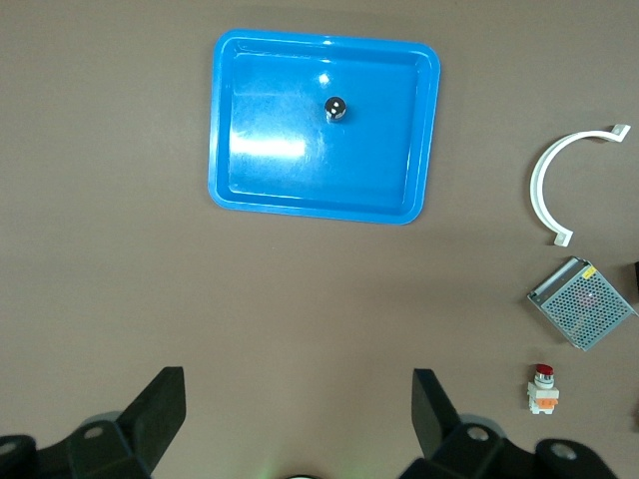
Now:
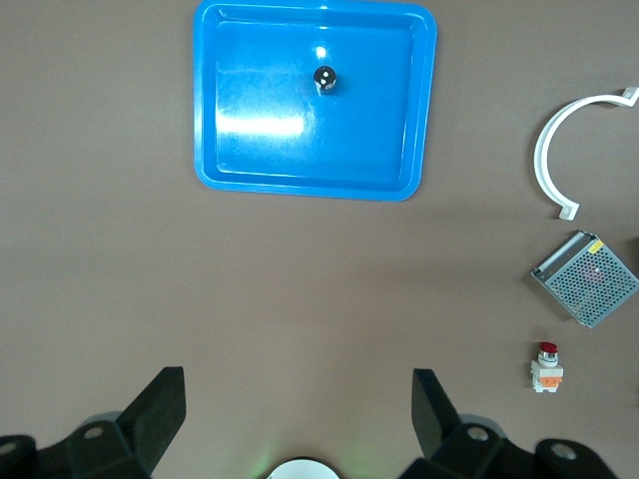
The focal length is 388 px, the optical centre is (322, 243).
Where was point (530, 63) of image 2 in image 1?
[526, 99]
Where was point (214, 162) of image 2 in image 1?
[226, 182]
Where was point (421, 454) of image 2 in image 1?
on the gripper
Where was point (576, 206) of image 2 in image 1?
[570, 233]
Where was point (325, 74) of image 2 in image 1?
[336, 104]
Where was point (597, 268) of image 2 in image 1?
[590, 293]
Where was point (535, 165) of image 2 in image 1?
[531, 193]
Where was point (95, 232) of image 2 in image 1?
[107, 246]
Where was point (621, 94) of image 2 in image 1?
[610, 130]
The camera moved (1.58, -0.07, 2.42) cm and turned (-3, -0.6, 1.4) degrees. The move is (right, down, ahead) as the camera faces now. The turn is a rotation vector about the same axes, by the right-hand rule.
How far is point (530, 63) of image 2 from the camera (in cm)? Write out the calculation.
Same point in image 1: (526, 99)
Lens distortion: small
With the camera's turn undone = (526, 99) rotated by (3, 0.6, -1.4) degrees = (532, 69)
Disparity in y = 69 − 63 = 6 px, too small to triangulate
Estimated depth ≈ 54.8 cm
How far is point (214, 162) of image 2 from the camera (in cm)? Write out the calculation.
Same point in image 1: (226, 182)
Lens distortion: small
With the camera's turn undone = (226, 182) rotated by (3, 0.6, -1.4) degrees = (228, 164)
Disparity in x = 228 − 214 = 14 px
Pixels from centre = 228 − 322 = -94 px
Depth = (focal length × move right − pixels from centre × move ahead) / disparity = (388 × 1.58 − (-94) × 2.42) / 14 = (613.04 − (-227.48)) / 14 = 840.52 / 14 = 60.0 cm
